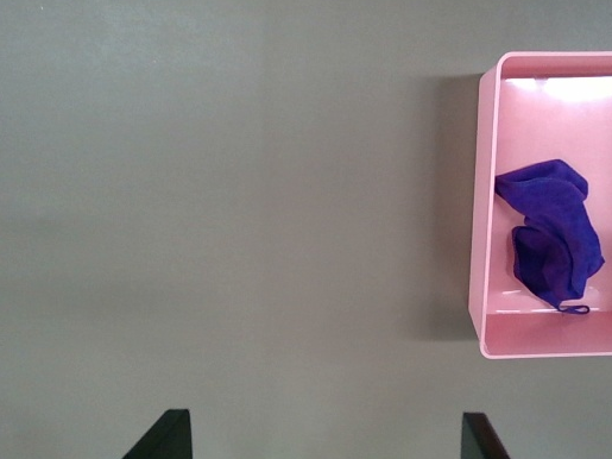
To be in line with the purple cloth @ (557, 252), the fingertips should slide 240 mm right.
The remaining forward travel before the fingers are even with the purple cloth is 366 mm.
